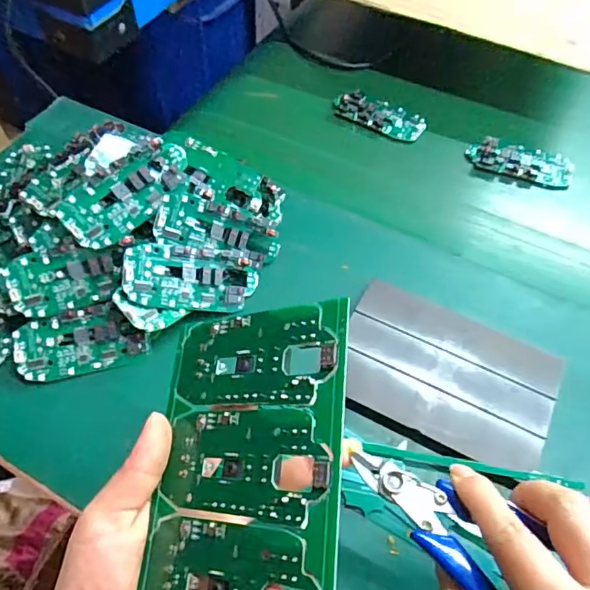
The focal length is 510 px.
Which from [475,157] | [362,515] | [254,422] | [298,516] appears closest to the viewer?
[298,516]

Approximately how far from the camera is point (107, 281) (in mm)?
369

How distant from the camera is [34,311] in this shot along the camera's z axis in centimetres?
35.5

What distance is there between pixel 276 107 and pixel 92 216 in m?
0.26

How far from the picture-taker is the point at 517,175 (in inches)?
18.84

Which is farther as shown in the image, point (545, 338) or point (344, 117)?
point (344, 117)

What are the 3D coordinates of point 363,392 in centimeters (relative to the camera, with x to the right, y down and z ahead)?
(4.6, 6.5, 34.4)

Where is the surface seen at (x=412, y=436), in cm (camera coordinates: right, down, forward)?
(7.7, 9.3, 33.4)

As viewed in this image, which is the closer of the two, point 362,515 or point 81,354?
point 362,515

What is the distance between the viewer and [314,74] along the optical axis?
0.58 meters

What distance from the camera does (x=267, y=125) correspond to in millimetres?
530

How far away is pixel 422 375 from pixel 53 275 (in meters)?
0.27

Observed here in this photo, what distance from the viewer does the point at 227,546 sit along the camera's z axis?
0.720ft

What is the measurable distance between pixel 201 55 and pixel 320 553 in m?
0.76

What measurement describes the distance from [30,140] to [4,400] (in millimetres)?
259

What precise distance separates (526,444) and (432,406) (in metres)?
0.06

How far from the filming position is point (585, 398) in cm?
35.1

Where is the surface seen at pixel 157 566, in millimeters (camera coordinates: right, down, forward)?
(-64, 127, 240)

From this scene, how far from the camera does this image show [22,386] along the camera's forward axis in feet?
1.16

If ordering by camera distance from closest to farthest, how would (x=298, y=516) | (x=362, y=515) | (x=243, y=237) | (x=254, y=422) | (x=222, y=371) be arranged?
1. (x=298, y=516)
2. (x=254, y=422)
3. (x=222, y=371)
4. (x=362, y=515)
5. (x=243, y=237)

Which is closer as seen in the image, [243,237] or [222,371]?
[222,371]

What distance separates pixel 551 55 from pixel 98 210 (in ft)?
1.42

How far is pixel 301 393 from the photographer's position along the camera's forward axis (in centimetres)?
22.3
